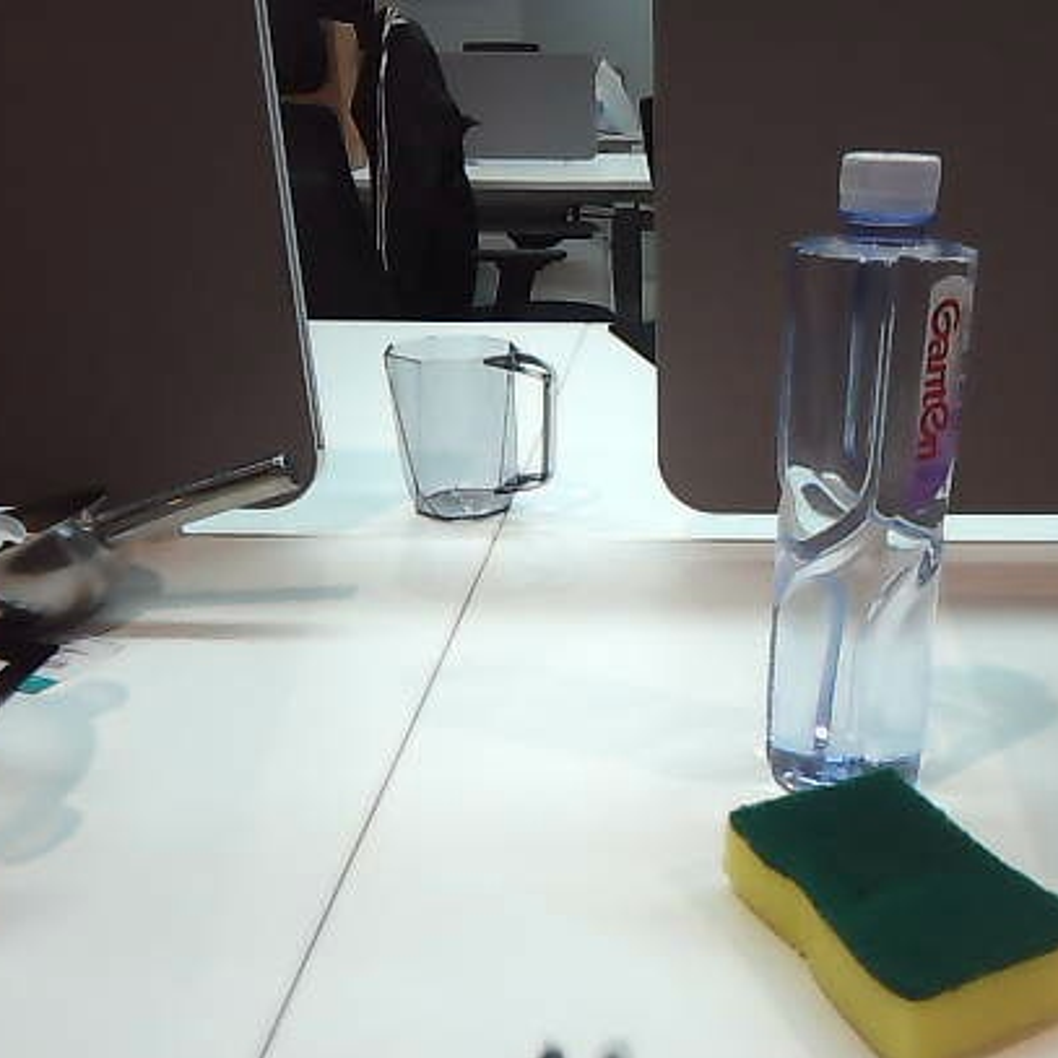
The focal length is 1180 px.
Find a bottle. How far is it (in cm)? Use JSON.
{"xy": [864, 479], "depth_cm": 40.4}
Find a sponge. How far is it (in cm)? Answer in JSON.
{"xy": [911, 916], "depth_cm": 35.0}
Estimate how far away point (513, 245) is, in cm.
358.4
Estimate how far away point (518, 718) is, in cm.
51.9
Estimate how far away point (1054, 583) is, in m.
0.667
